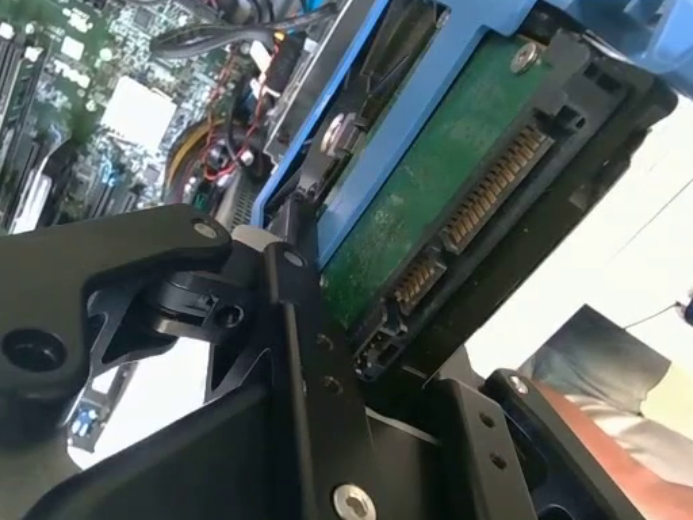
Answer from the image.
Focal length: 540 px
**Question:** Next, the distance between the point at (531,18) and the point at (303,350). [m]
**Answer:** 0.075 meters

**Question:** Am I right that the point at (356,252) is closer to the camera than the point at (58,149), or not?
**Answer:** yes

**Question:** depth of the point at (48,3)
[m]
**Answer:** 0.364 meters

**Question:** Looking at this photo, is the point at (653,271) farther from the camera than the point at (303,350)?
**Answer:** yes

**Question:** Tell me the distance between the point at (48,3) and the point at (356,252). [m]
**Answer:** 0.365 meters

